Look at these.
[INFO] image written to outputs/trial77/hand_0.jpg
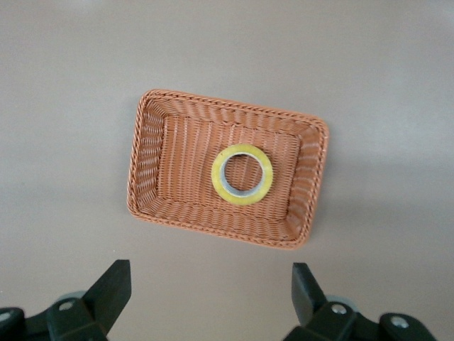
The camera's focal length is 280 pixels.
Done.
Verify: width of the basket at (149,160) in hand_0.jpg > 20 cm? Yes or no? Yes.
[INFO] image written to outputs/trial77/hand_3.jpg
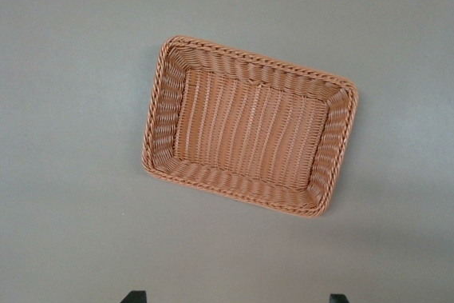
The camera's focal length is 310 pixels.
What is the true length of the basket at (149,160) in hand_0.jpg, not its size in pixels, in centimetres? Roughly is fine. 35 cm.
